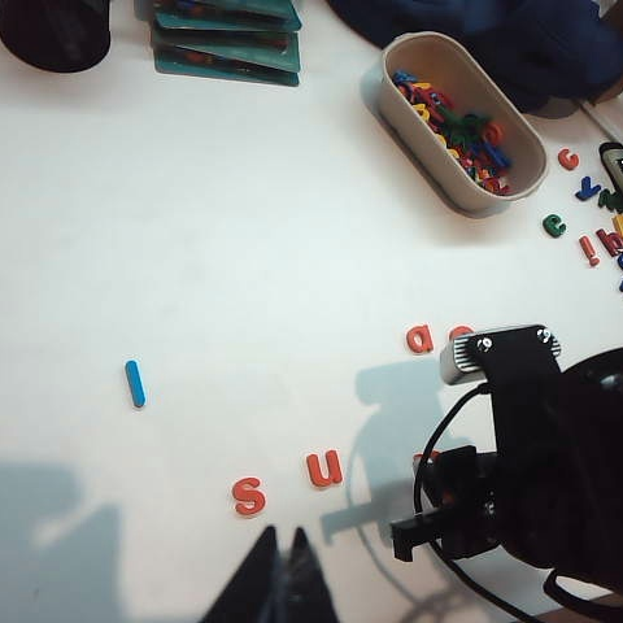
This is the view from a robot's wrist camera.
* **lateral correction for the thin blue bar-shaped magnet at 138,395:** left
* **remaining stroke from the jaw tips to the thin blue bar-shaped magnet at 138,395:** 252 mm
